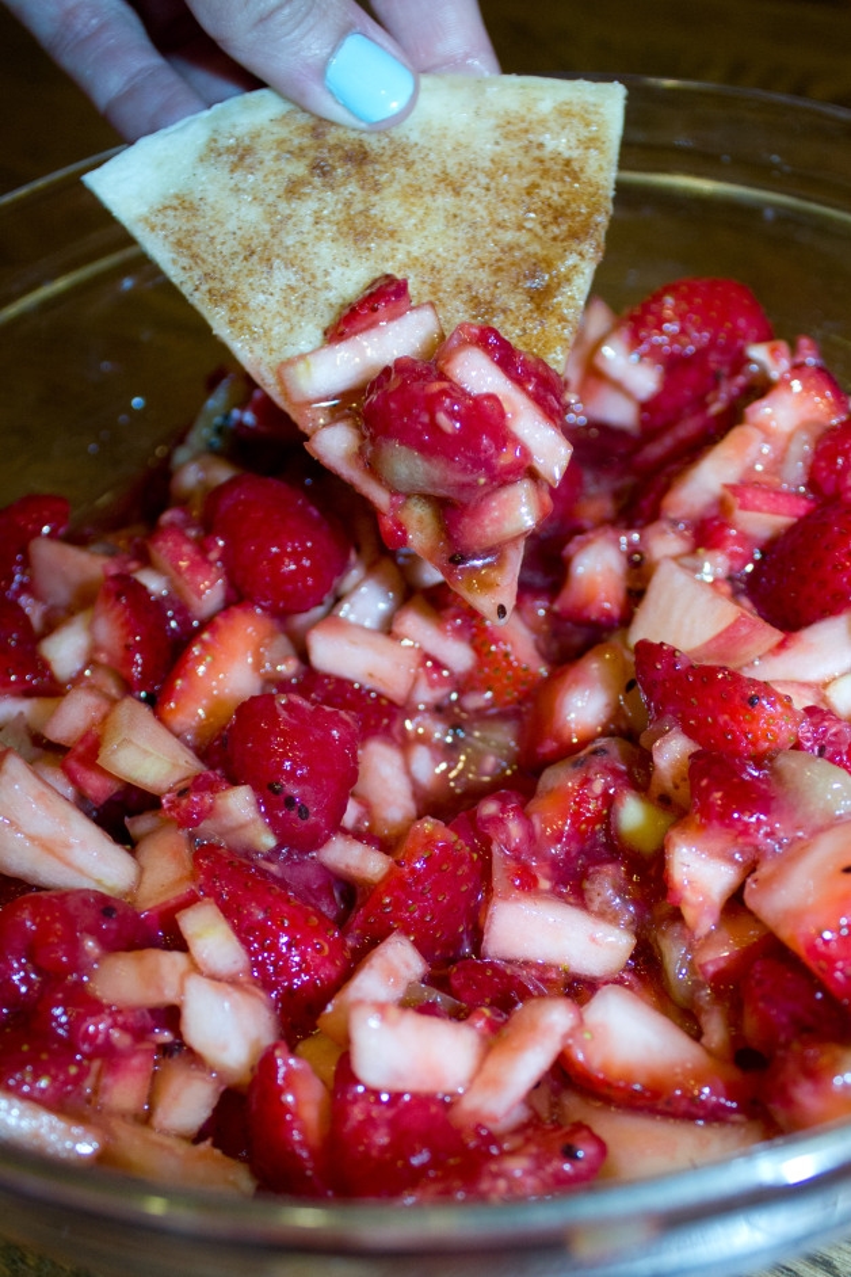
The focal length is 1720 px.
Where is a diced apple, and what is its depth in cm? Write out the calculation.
Pixel: (357, 358)
Opposite edges: (282, 393), (438, 320)
Apparent span = sqrt((438 - 282)^2 + (393 - 320)^2) = 172 px
Actual span ≈ 2.3 cm
Distance = focal length * actual span / apparent span = 1720 * 2.3 / 172 = 23.0 cm
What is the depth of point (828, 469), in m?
0.251
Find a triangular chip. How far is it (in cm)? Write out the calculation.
Pixel: (419, 227)
Opposite edges: (224, 105), (569, 454)
Apparent span = sqrt((569 - 224)^2 + (454 - 105)^2) = 491 px
Actual span ≈ 6.8 cm
Distance = focal length * actual span / apparent span = 1720 * 6.8 / 491 = 23.8 cm
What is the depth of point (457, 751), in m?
0.248
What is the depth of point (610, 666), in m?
0.240
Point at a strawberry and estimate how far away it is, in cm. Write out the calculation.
Pixel: (277, 937)
Opposite edges: (209, 845), (325, 1003)
Apparent span = sqrt((325 - 209)^2 + (1003 - 845)^2) = 196 px
Actual span ≈ 2.3 cm
Distance = focal length * actual span / apparent span = 1720 * 2.3 / 196 = 20.2 cm
